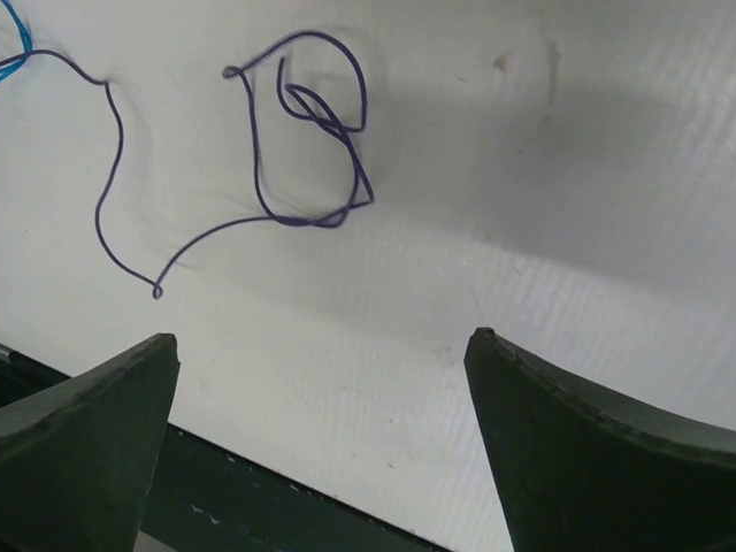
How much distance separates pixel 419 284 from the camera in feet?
0.688

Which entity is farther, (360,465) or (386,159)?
(360,465)

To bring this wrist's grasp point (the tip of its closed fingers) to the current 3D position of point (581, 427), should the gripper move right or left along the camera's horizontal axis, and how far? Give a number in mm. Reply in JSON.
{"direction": "right", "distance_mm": 52}

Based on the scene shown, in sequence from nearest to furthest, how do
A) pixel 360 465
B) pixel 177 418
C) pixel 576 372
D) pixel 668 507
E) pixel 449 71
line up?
pixel 668 507 → pixel 449 71 → pixel 576 372 → pixel 360 465 → pixel 177 418

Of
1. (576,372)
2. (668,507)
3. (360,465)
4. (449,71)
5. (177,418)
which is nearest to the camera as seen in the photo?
(668,507)

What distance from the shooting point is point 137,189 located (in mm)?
241

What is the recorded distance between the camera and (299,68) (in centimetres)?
19.0

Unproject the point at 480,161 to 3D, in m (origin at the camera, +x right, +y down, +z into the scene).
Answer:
(0.039, -0.041, 0.182)

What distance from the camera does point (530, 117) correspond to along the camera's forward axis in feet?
0.562

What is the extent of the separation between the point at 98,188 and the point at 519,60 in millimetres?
211

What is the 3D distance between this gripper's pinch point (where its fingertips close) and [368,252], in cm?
7.0

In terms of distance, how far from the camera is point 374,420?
24.8cm

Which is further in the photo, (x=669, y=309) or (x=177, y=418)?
(x=177, y=418)

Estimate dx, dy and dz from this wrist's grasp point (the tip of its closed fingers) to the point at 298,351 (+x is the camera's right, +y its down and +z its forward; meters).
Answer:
(-0.019, 0.021, 0.098)

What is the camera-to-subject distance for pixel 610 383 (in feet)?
0.656

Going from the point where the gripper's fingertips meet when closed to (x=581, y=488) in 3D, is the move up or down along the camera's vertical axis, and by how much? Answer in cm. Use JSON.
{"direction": "down", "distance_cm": 1.9}

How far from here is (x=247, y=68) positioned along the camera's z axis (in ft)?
0.645

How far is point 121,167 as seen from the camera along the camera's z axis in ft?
0.785

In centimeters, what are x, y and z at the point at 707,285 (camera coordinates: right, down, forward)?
(11.2, 0.3, 17.5)

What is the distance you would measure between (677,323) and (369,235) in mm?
116

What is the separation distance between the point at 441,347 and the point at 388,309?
0.092 ft

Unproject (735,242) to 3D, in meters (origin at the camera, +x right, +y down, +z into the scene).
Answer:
(0.116, -0.011, 0.167)

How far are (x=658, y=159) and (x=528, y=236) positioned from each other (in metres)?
0.046

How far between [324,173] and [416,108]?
0.046 meters

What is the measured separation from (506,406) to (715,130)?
10.9cm

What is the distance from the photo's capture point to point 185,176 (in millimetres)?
228

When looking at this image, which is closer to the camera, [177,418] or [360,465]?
[360,465]
